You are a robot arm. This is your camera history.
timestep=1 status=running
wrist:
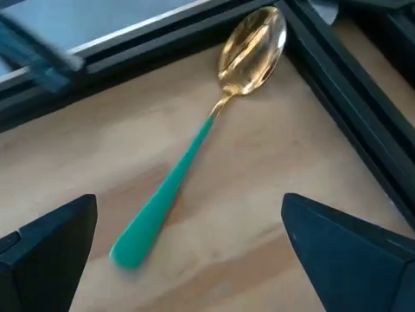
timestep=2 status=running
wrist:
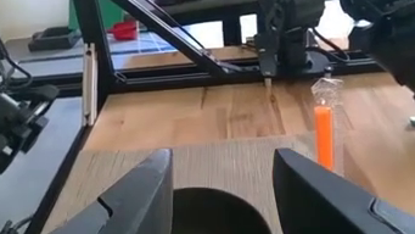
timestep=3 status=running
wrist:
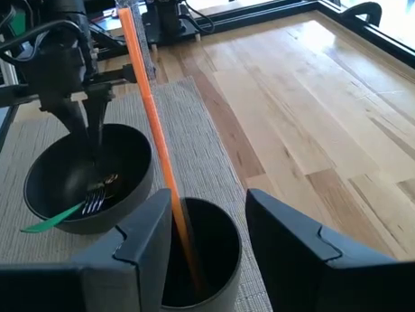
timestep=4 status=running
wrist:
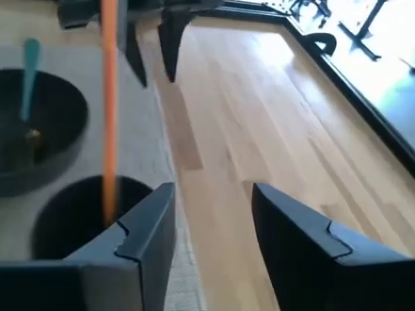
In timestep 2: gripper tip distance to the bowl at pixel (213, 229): 31 cm
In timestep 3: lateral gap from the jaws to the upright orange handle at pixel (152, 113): Left: 3 cm
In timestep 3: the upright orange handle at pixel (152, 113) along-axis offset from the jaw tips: 9 cm
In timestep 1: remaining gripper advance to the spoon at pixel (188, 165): 6 cm
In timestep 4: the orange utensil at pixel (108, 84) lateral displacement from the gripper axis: Left: 5 cm
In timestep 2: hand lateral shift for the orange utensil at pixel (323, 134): Right: 5 cm
